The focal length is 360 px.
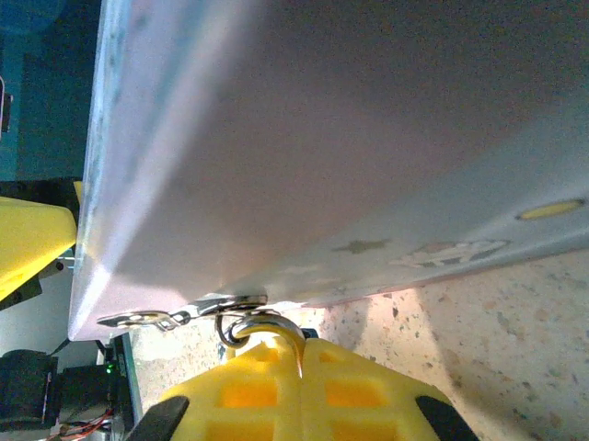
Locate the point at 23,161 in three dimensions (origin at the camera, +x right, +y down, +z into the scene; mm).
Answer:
(-464, -108, 607)

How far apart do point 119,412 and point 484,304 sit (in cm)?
47.1

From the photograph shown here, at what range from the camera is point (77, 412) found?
1.362 ft

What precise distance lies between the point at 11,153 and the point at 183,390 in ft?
2.345

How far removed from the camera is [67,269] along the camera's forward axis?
0.689 m

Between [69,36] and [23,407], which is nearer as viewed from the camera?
[23,407]

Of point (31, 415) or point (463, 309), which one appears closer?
point (463, 309)

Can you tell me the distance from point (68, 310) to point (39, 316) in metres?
0.049

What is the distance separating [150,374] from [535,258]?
35.7 centimetres

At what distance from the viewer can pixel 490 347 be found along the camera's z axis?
0.247ft

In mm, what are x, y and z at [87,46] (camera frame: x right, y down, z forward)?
(-351, -301, 602)

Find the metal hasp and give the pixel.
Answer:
[225,301]

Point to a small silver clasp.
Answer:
(139, 318)

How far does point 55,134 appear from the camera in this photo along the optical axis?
0.618 m

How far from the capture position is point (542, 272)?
6.8cm

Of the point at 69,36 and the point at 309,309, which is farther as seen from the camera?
the point at 69,36

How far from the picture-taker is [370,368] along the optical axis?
74mm

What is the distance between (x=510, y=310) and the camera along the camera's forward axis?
0.239 ft

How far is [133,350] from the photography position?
1.398 feet
